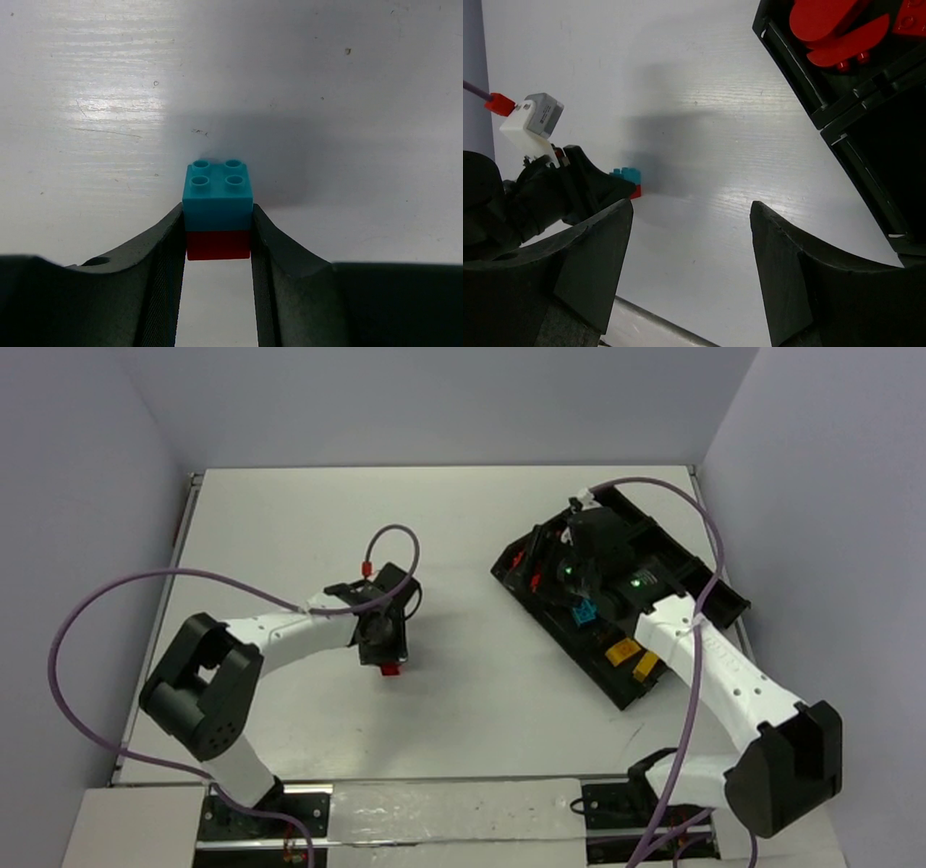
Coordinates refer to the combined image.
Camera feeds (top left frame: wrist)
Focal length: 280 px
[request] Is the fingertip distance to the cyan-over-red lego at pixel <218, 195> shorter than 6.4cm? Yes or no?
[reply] Yes
